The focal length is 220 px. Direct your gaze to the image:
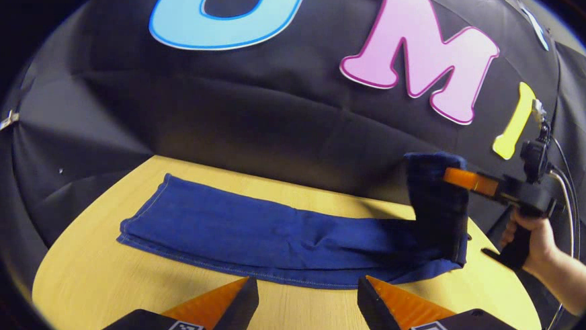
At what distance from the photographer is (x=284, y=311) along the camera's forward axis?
218mm

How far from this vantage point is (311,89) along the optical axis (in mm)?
377

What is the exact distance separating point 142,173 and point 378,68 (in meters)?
0.56

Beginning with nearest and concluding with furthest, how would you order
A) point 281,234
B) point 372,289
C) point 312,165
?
point 372,289 → point 281,234 → point 312,165

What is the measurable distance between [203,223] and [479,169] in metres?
0.74

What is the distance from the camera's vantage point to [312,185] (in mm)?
532

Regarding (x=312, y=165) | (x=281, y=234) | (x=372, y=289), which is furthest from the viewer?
(x=312, y=165)

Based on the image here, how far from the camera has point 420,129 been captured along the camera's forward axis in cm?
41.4

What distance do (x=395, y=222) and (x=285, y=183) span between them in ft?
0.95

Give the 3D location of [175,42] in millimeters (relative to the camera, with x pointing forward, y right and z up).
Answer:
(295, -224, 265)

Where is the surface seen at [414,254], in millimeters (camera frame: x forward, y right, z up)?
(353, 249, -204)

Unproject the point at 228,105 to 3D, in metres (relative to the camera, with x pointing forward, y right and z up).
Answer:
(0.397, -0.127, 0.135)

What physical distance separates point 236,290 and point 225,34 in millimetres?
405

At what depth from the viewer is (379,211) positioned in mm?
512

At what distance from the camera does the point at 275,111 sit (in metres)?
0.41

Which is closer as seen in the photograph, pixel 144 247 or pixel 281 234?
pixel 144 247

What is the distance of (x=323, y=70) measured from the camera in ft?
1.16

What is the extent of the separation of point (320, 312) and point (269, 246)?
0.467 feet

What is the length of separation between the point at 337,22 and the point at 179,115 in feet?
1.22

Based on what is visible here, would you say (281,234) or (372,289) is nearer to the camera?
(372,289)

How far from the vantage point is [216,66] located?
1.127 ft

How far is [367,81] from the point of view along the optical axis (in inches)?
14.20

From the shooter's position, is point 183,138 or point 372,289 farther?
point 183,138
